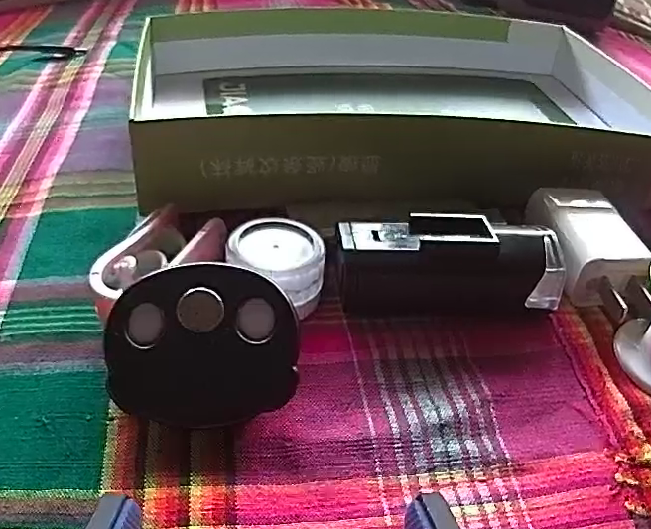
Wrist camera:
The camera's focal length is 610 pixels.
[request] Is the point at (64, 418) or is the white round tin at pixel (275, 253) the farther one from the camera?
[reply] The white round tin at pixel (275, 253).
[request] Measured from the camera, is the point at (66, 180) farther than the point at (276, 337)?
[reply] Yep.
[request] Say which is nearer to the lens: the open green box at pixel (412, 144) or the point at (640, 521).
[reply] The point at (640, 521).
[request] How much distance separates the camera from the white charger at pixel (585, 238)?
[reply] 18.3 centimetres.
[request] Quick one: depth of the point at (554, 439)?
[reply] 14.4 centimetres.
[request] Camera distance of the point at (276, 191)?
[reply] 20.3 centimetres.
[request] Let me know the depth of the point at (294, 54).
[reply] 31.9 centimetres.
